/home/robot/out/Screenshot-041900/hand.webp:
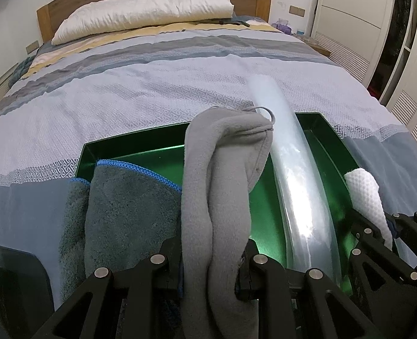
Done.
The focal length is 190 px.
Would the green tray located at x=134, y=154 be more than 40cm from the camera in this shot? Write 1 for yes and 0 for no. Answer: 0
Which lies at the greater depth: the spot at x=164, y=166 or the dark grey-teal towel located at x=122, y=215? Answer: spot at x=164, y=166
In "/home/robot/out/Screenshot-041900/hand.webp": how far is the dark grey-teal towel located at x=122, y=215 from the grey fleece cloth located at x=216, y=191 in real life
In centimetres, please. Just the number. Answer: 6.5
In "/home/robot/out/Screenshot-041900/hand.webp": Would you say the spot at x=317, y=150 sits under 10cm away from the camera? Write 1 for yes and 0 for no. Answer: 0
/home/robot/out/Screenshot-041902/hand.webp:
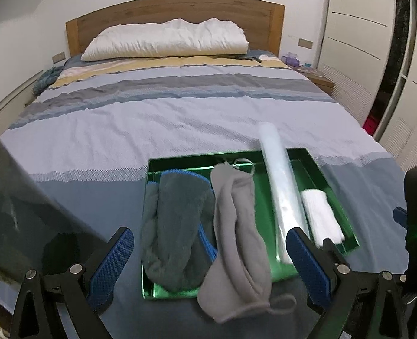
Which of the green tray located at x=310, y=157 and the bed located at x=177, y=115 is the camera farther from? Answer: bed
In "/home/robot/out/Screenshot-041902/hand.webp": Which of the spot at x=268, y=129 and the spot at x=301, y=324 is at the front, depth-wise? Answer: spot at x=301, y=324
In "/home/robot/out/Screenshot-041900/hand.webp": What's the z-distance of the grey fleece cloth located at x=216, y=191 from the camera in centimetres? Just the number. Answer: 9.5
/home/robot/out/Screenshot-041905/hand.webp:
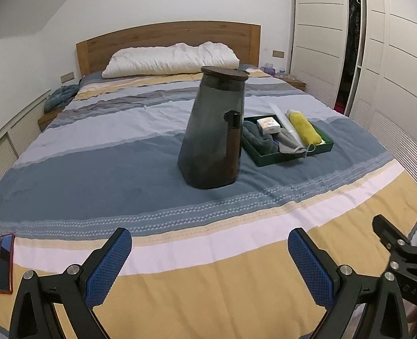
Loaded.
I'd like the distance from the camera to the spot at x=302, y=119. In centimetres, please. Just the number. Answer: 58.0
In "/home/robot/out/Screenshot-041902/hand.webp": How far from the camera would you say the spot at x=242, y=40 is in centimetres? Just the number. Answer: 92.0
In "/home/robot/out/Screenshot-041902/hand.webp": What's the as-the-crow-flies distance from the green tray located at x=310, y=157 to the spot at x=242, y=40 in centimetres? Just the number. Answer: 94.3
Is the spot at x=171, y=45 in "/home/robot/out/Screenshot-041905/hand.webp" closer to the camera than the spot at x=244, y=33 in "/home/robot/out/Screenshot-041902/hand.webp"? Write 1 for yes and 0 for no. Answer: 0
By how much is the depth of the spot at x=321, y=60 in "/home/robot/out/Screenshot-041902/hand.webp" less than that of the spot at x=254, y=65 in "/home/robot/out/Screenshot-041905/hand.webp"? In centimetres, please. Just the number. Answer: 39.2
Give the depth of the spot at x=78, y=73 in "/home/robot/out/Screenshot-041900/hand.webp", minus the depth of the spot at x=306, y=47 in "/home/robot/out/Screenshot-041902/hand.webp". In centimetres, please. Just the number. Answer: -94.4
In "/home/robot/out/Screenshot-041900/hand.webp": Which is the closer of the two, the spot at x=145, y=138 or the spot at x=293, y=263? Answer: spot at x=293, y=263
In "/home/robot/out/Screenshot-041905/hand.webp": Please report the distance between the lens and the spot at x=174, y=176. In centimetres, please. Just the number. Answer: 40.4
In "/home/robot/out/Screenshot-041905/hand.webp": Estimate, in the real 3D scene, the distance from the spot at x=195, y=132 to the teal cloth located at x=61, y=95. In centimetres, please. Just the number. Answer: 164.4
